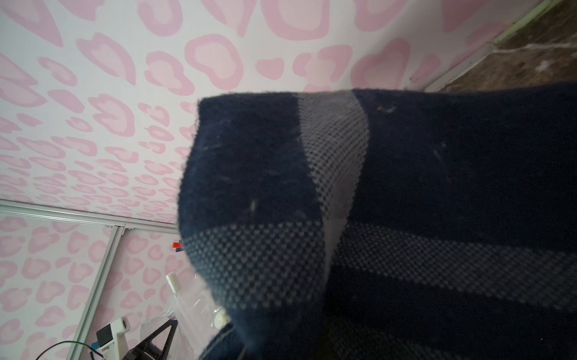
(1) How far is the point at (x=80, y=239) from where the picture was taken? In inches, please.
Solution: approximately 28.1 inches
(2) If I'm looking through this camera, how far away is the point at (x=115, y=307)? In inches, please.
Solution: approximately 27.8 inches
(3) How far back is the point at (x=163, y=273) relative to the point at (x=175, y=33), as seen by the camera? In inches, please.
Solution: approximately 22.7 inches
(4) is the point at (x=117, y=112) nearer to camera compared to the point at (x=238, y=66)
Return a boolean.
Solution: false
(5) the depth at the point at (x=405, y=43)? In inches, please.
Solution: approximately 9.4 inches
(6) What's the spatial distance between the point at (x=405, y=43) and the point at (x=117, y=112)? In inches, please.
Solution: approximately 17.5 inches
